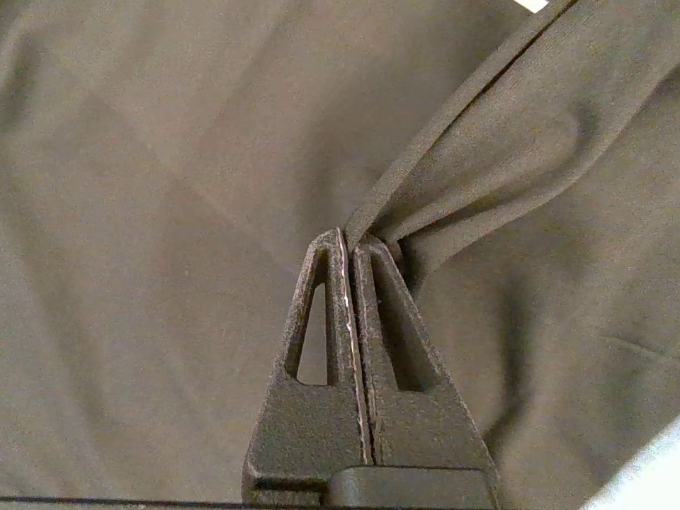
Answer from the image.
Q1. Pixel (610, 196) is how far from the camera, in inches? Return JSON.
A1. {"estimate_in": 6}

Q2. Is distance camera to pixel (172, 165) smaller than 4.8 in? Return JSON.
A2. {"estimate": false}

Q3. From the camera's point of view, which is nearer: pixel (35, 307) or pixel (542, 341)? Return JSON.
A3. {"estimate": "pixel (542, 341)"}

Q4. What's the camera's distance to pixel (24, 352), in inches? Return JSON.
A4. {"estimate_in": 7}

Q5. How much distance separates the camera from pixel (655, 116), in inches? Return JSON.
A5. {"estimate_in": 5}

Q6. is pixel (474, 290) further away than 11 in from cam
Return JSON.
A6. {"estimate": false}

